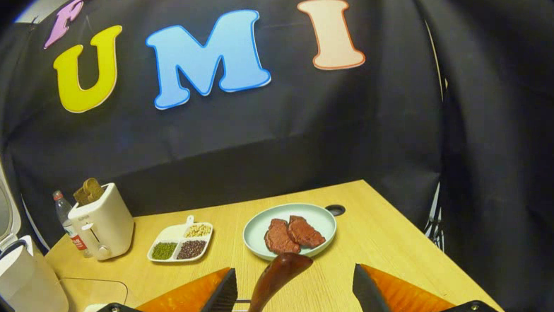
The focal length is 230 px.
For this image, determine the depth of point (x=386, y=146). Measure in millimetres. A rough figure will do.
628
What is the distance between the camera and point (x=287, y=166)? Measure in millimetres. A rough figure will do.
635
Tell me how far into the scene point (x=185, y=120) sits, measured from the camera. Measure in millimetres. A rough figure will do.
593
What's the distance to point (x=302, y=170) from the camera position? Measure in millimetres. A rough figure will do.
638
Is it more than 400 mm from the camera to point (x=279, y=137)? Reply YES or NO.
YES.
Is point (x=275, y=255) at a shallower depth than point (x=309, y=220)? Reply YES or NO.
YES.
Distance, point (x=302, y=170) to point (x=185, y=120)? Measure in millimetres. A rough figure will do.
367
